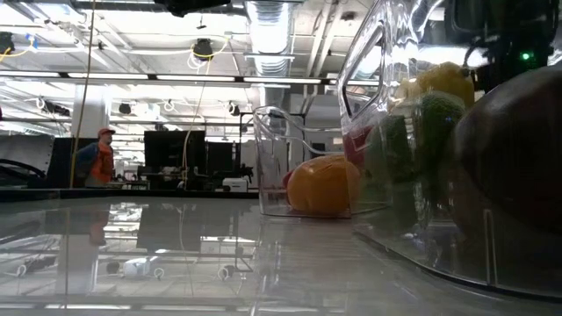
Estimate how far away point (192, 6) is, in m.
0.432
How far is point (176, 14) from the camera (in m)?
0.463
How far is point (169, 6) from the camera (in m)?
0.446
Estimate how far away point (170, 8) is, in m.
0.444
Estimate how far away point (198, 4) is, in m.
0.431
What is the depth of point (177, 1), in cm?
43.2
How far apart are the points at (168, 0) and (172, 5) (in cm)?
1.1
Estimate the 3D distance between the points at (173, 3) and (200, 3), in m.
0.045
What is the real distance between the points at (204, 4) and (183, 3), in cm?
3.2
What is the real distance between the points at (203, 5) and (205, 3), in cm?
0.6
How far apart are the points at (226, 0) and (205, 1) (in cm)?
3.2
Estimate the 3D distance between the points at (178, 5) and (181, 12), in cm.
1.2
